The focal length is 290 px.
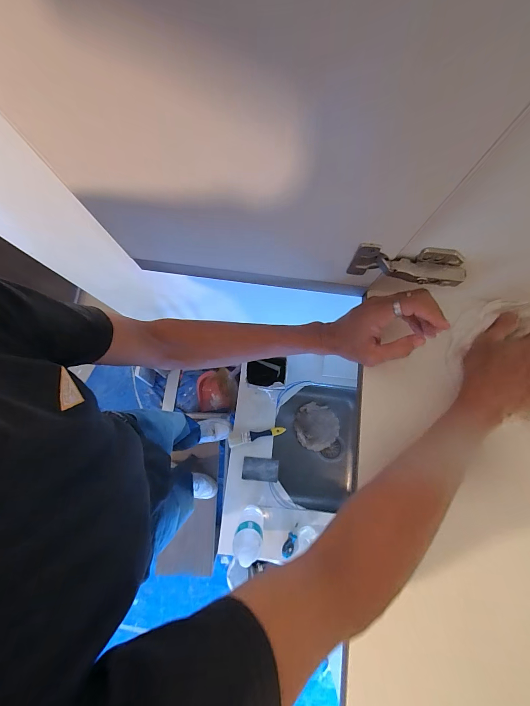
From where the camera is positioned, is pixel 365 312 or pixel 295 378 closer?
pixel 365 312

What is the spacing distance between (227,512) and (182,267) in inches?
30.47

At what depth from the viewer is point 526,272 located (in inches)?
12.71

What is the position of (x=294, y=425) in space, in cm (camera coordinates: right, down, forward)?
(11.7, 28.9, 112.8)

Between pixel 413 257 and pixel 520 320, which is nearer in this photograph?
pixel 413 257

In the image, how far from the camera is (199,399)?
1825mm

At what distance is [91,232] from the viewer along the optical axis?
18.48 inches

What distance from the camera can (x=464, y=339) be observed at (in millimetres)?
372

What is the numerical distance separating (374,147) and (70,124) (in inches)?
8.78

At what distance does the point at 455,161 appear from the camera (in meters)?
0.246

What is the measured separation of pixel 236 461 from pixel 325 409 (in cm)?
42.4

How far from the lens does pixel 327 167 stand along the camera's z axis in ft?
0.765

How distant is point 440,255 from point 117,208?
1.077ft

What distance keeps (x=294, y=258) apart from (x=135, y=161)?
0.188 m

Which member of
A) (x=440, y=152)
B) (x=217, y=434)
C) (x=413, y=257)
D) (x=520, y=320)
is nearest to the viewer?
(x=440, y=152)

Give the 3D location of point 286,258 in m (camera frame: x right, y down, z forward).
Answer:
(0.026, -0.115, 0.346)

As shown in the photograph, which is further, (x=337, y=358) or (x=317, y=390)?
(x=317, y=390)

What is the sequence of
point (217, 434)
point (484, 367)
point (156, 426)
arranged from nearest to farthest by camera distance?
point (484, 367) → point (156, 426) → point (217, 434)

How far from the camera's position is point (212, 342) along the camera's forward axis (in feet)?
1.315

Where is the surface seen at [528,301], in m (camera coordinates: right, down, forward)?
(0.343, -0.067, 0.371)

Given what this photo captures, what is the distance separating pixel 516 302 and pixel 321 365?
23.40 inches

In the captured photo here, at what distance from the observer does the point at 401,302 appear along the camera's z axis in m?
0.304

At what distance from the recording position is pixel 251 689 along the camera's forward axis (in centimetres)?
15.9
